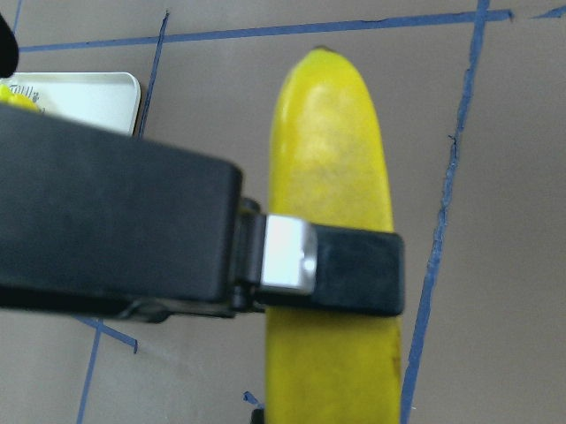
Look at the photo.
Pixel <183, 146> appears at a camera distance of 512 millimeters.
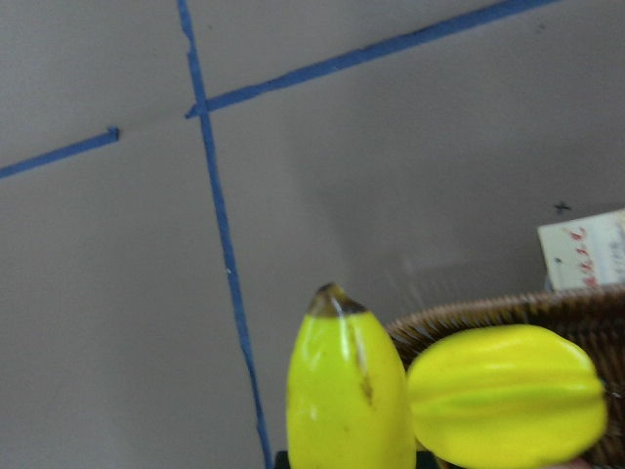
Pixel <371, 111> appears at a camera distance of 320 millimeters.
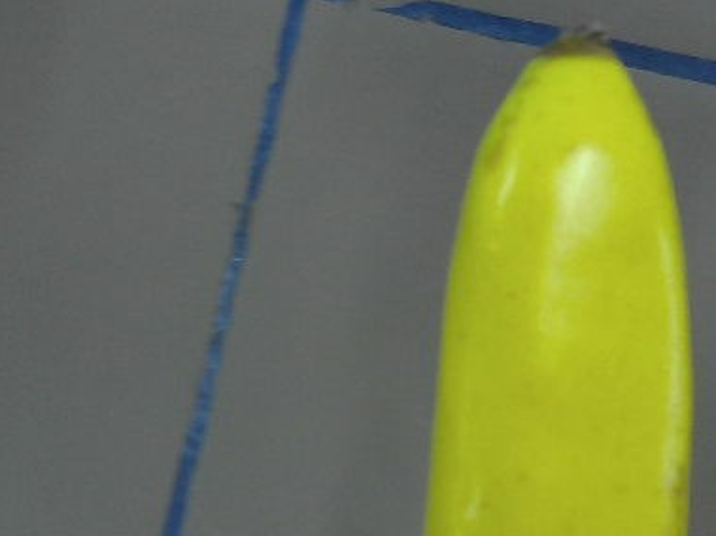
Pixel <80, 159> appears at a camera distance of 462 millimeters.
